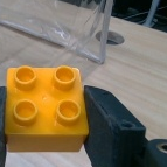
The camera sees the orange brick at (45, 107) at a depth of 10cm.
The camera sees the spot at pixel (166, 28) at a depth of 204cm.
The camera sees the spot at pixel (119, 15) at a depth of 210cm.
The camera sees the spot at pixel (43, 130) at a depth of 9cm.
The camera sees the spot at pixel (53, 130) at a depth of 9cm.
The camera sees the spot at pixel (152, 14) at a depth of 194cm.
